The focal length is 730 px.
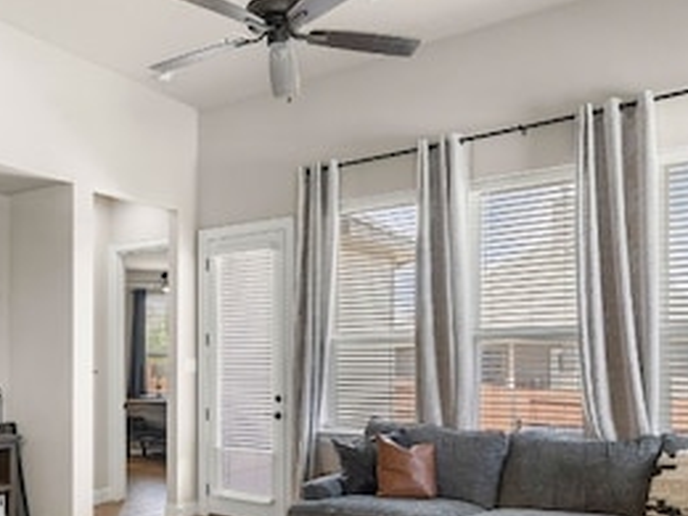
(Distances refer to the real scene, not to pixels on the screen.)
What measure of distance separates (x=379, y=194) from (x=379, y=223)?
20cm

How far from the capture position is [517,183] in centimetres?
496

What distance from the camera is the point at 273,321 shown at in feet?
18.5

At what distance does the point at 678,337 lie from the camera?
4446 mm

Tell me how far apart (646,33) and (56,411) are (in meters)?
4.23

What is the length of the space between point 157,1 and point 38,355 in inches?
95.3

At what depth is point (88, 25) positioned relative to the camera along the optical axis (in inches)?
182

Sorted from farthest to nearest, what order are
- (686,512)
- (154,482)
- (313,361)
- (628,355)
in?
1. (154,482)
2. (313,361)
3. (628,355)
4. (686,512)

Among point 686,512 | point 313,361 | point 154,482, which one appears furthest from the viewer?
point 154,482

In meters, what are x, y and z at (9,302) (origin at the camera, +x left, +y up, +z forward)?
(2.47, -0.32, 5.03)

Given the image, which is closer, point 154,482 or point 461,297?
point 461,297

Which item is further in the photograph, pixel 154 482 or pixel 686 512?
pixel 154 482

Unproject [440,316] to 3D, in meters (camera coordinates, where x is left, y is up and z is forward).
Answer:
(-0.58, -0.40, 4.89)

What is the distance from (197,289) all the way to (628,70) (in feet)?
10.7

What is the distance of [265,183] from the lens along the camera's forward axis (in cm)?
584

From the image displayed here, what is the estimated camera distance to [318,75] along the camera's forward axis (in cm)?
571

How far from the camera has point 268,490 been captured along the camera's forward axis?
17.9 feet

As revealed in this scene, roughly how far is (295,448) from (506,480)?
1695mm

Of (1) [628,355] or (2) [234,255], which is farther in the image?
(2) [234,255]

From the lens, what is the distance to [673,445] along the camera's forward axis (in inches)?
157

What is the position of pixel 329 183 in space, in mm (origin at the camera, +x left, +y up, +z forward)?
(148, 498, 5418)

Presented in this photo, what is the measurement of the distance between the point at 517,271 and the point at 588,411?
0.99 metres

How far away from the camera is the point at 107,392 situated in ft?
20.9
